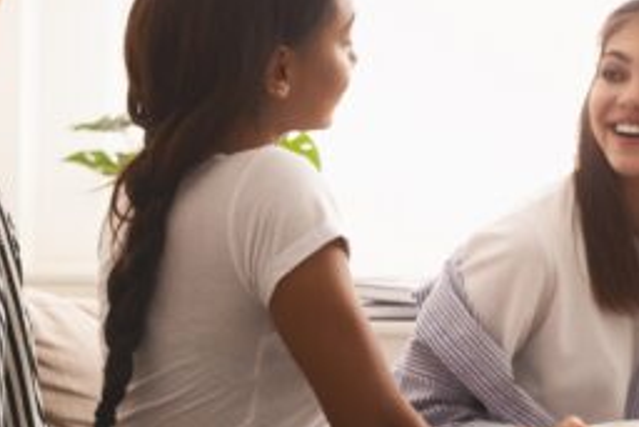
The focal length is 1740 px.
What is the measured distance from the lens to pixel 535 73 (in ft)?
12.4

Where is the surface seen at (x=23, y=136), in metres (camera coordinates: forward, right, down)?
(4.01, -0.69, -0.18)

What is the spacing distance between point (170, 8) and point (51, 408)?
0.72 metres

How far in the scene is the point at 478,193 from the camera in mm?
3801

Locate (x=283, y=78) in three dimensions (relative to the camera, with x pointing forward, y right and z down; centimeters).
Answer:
(168, -4, -13)

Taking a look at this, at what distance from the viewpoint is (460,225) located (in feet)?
12.5

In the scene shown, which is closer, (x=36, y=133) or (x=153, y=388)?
(x=153, y=388)

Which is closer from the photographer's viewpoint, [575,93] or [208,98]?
[208,98]

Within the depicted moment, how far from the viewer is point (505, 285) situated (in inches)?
87.6

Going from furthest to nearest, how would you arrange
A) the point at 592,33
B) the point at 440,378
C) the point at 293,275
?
the point at 592,33, the point at 440,378, the point at 293,275

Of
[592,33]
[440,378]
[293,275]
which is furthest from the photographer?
[592,33]

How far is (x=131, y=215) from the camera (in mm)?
1663

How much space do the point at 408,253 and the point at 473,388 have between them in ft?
5.41

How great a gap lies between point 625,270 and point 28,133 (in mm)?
2114

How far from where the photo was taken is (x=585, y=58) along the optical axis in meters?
3.74

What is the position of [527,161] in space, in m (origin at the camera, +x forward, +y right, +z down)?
(3.78, 0.44, -0.11)

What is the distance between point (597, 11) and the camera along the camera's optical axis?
12.3ft

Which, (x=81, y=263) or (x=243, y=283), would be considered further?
(x=81, y=263)

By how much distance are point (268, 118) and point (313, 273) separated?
0.22 meters

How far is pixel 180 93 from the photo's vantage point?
1666 mm

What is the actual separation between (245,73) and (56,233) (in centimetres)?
251

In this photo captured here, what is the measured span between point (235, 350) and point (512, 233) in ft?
2.47

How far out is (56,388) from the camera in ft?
7.27
